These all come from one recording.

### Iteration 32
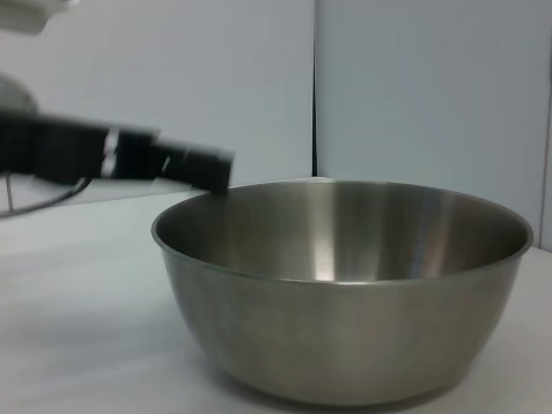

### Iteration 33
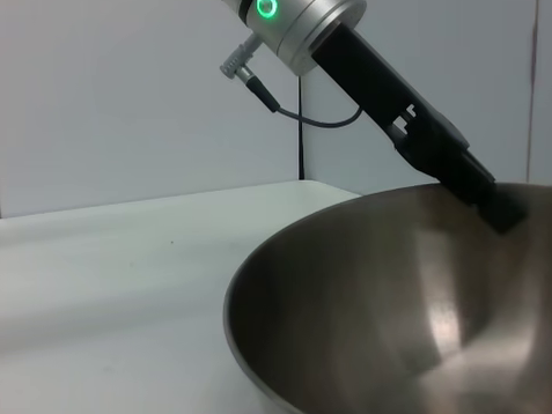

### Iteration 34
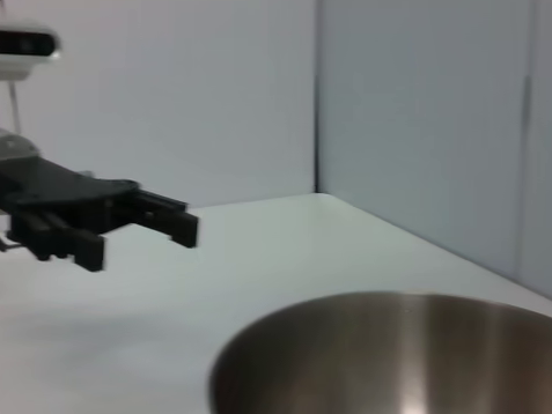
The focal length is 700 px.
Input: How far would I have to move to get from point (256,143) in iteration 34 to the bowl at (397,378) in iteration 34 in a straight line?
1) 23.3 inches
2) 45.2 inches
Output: 1) 23.3 inches
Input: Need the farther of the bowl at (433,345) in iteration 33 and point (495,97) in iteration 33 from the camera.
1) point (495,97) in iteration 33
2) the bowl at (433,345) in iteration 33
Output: 1) point (495,97) in iteration 33
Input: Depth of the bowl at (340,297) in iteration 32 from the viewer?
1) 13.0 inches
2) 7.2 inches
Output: 1) 13.0 inches
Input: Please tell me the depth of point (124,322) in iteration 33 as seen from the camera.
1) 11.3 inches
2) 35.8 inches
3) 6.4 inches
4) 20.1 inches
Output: 4) 20.1 inches
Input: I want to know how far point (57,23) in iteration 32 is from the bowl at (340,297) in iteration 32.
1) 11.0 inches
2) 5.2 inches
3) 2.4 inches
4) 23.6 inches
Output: 4) 23.6 inches
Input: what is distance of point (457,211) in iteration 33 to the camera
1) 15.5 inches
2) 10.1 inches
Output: 1) 15.5 inches
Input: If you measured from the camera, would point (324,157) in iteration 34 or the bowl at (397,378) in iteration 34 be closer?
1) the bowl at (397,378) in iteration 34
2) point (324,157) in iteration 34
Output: 1) the bowl at (397,378) in iteration 34
